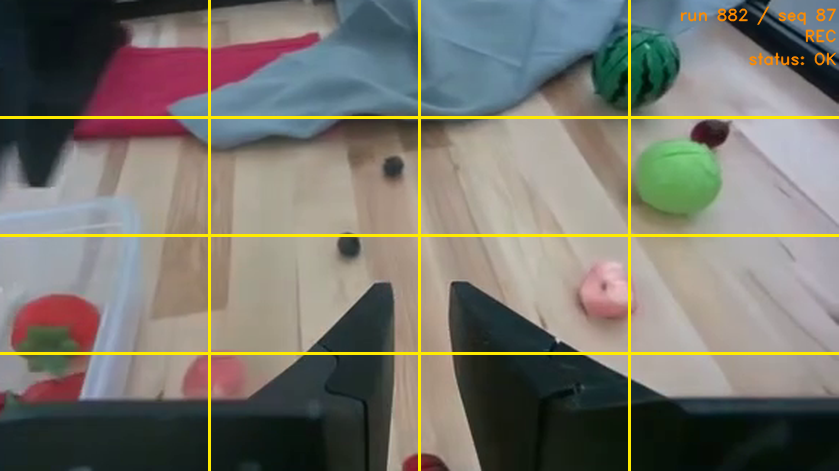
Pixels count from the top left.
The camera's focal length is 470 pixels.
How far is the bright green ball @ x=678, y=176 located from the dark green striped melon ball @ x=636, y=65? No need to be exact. It's about 10 cm.
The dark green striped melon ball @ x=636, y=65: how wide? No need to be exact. roughly 6 cm
